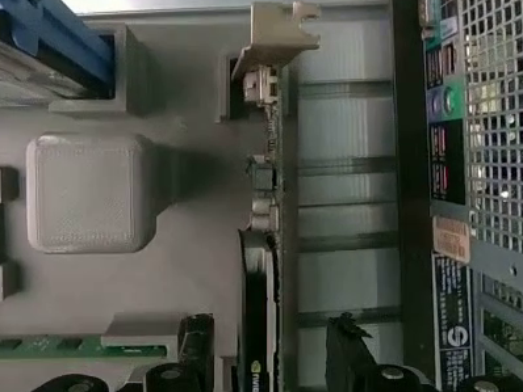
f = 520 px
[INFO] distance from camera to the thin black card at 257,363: 7.5 inches.
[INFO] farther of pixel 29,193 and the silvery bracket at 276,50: The silvery bracket at 276,50.
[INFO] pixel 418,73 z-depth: 9.8 inches.
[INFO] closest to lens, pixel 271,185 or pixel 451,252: Pixel 271,185.
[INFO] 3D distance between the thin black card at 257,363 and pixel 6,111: 6.8 inches.
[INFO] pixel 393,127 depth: 10.6 inches.
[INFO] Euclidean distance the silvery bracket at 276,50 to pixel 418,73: 5.0 inches.
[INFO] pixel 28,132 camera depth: 10.0 inches.
